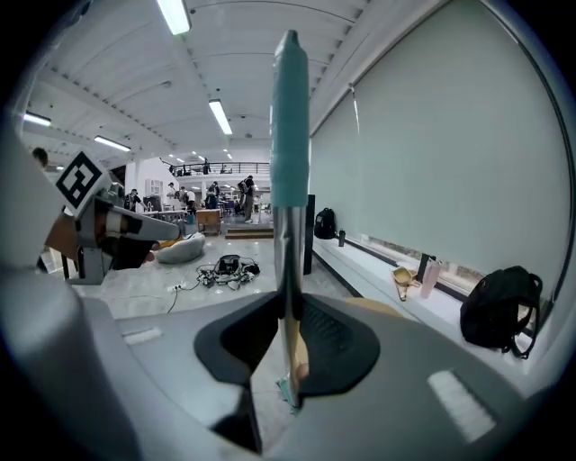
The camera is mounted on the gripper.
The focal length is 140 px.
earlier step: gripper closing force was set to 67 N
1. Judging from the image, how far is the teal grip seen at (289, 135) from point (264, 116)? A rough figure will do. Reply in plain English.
~11 ft
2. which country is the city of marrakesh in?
it's in morocco
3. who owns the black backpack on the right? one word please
unknown
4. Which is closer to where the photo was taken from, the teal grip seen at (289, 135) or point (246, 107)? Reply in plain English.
It looks like the teal grip seen at (289, 135) is nearer.
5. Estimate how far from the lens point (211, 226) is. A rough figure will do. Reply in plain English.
Depth: 12 ft.
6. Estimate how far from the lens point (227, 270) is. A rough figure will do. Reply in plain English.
5 ft, roughly.
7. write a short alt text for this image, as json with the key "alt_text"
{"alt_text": "wrist camera view of a gripper in a large bright indoor workspace"}
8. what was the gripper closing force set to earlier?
it was set to 67 N.
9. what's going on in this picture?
a gripper is holding an upright tool with a teal handle and a metallic shaft in a big indoor space with people and equipment in the background.
